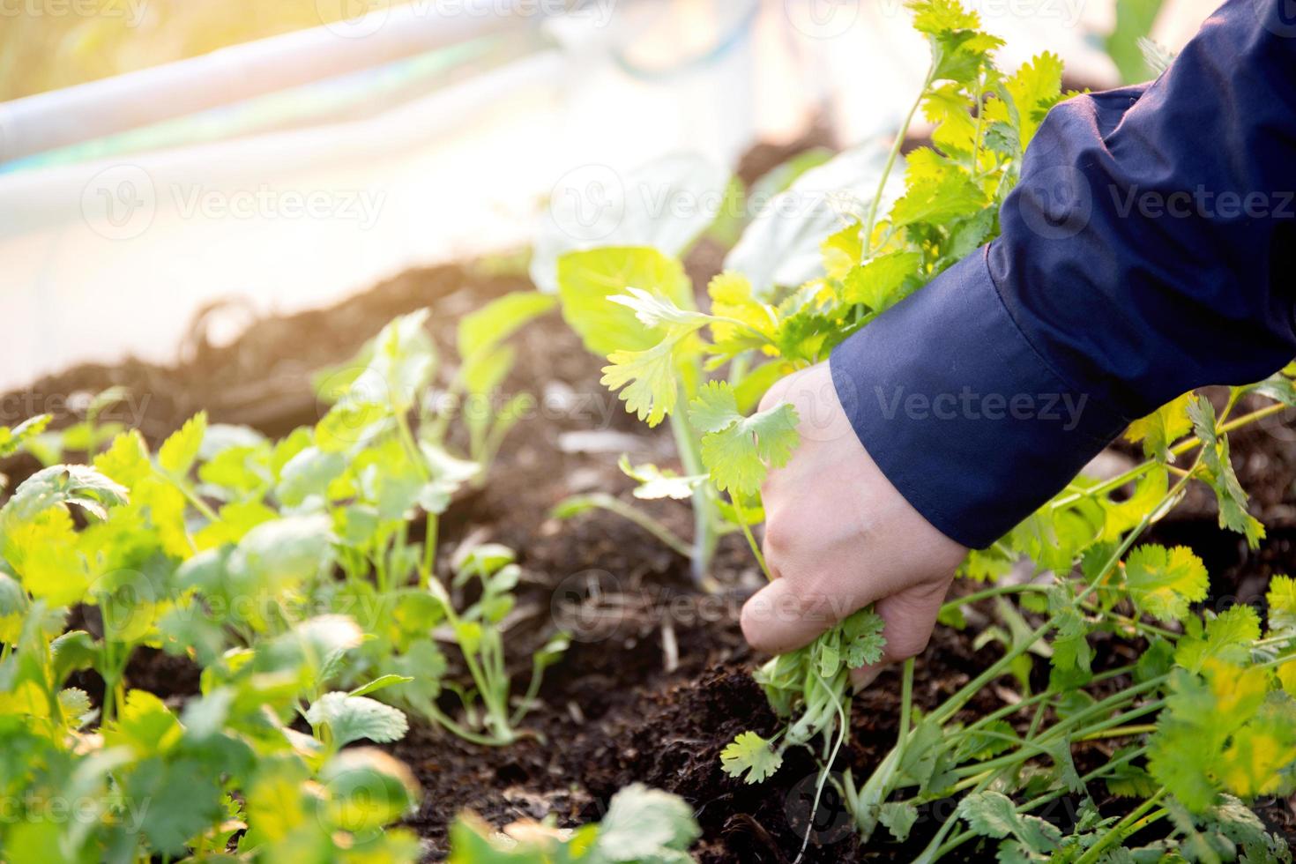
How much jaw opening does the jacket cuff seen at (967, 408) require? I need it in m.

0.090

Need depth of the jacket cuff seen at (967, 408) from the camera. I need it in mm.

479

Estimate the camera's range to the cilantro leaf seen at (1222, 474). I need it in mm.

485

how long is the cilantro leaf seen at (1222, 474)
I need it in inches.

2.4

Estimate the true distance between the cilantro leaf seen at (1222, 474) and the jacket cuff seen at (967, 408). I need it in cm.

9.8

